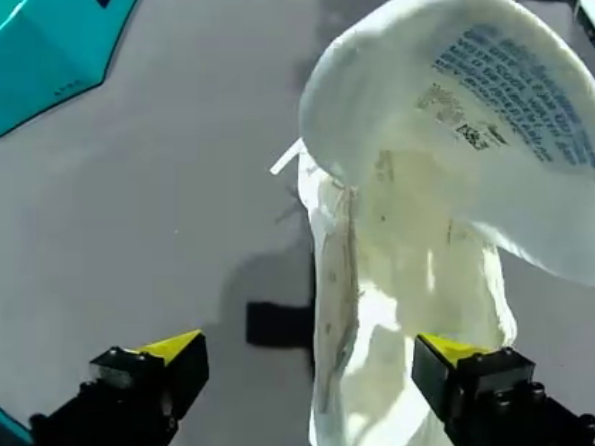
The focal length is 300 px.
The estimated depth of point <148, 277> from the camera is 20.2cm.
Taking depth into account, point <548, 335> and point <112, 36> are 50.5cm apart.
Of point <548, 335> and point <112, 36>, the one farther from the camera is point <112, 36>.
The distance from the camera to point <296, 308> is 18.8cm.
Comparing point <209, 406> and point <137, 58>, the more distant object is point <137, 58>.
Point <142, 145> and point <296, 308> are 17.8cm apart.
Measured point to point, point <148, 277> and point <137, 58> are 21.7cm apart.
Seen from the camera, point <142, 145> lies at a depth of 22.1cm.
